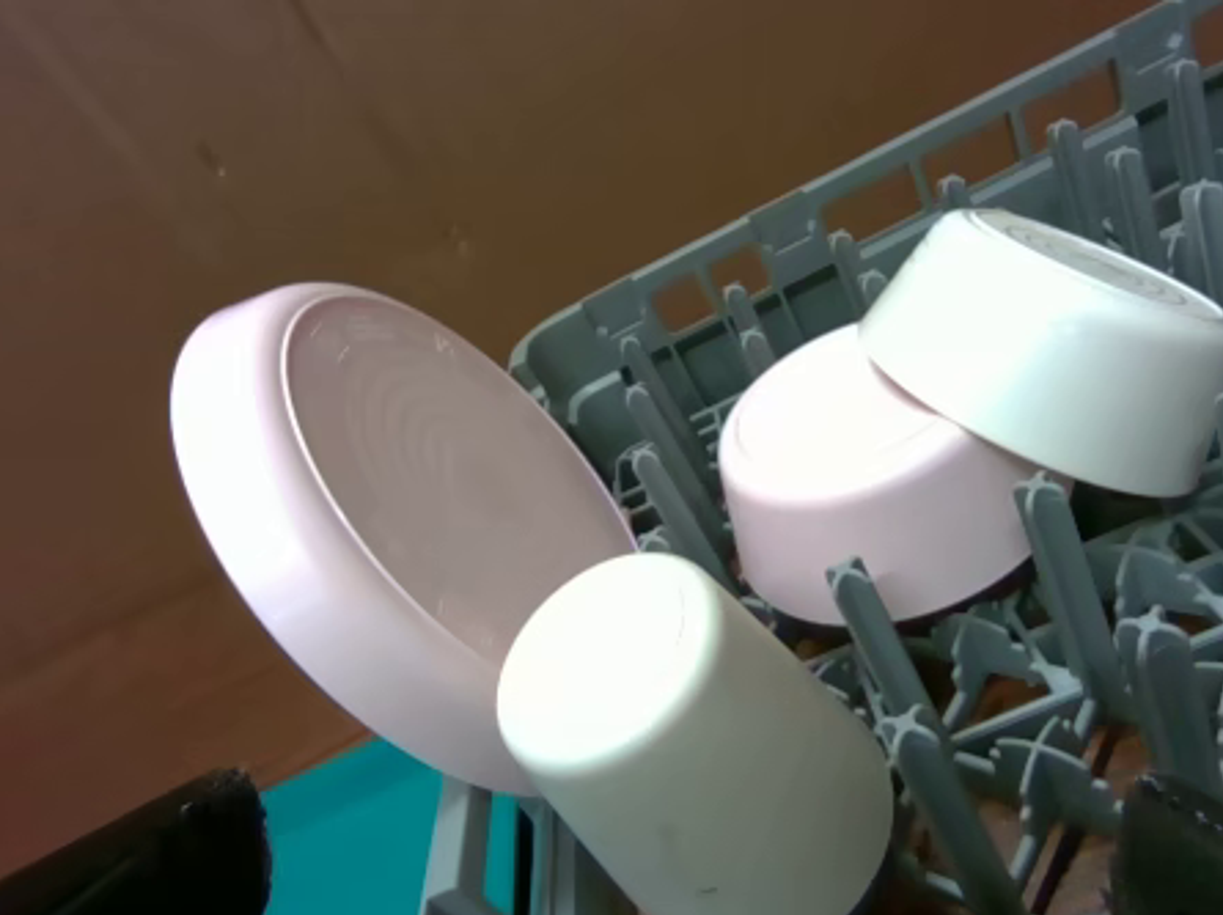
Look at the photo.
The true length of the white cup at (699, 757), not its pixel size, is 10 cm.
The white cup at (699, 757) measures 6 cm across.
